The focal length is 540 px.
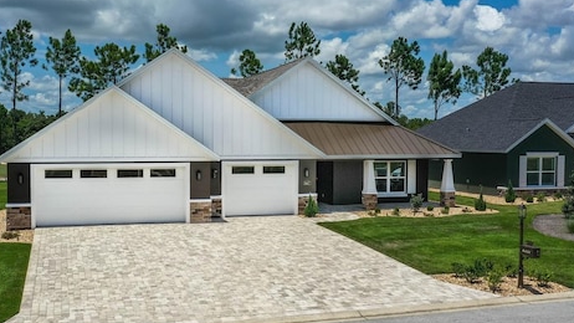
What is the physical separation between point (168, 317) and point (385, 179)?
18.8 meters

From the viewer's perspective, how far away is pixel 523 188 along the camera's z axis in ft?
99.8

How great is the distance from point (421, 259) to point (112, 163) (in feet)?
36.3

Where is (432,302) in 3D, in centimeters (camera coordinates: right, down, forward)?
(298, 289, 1127)

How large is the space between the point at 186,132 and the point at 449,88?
158 ft

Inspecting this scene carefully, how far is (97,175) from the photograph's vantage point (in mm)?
19122

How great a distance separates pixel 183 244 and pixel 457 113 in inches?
1101

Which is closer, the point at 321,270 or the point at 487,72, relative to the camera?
the point at 321,270

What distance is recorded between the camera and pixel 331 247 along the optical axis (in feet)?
53.8

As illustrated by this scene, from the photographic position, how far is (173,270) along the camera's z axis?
13.2 meters

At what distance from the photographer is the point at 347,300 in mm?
11218

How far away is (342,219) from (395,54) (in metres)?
41.1

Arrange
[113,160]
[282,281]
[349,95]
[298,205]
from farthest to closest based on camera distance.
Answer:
[349,95], [298,205], [113,160], [282,281]

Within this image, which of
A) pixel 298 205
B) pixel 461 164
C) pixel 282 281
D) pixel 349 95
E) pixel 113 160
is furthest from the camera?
pixel 461 164

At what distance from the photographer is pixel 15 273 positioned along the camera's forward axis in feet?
40.0

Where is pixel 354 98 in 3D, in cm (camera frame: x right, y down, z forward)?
(350, -327, 2836)

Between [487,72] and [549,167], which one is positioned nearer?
[549,167]

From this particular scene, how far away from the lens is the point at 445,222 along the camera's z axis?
2119 cm

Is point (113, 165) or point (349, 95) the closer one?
point (113, 165)

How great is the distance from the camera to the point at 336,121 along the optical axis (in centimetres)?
2785

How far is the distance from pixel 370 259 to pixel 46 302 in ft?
28.2

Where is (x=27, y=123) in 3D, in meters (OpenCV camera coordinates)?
(-32.09, -4.71, 64.11)

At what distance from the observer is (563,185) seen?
31.6 metres
